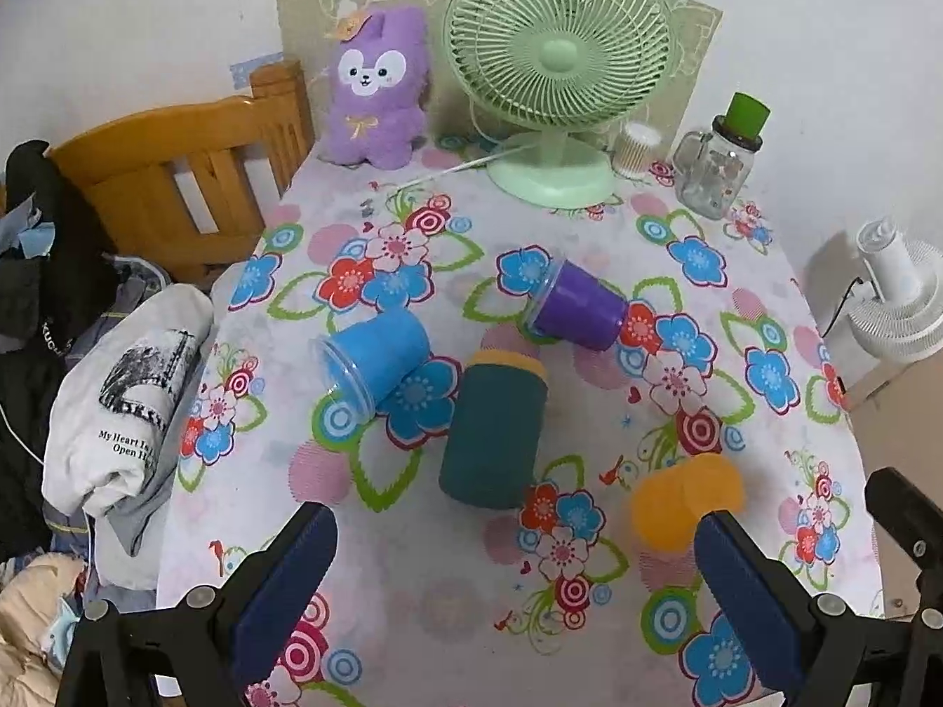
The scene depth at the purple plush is forty-one centimetres.
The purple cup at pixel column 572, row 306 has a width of eight centimetres.
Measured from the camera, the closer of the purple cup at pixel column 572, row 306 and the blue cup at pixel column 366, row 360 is the blue cup.
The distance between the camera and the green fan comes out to twenty-eight centimetres.
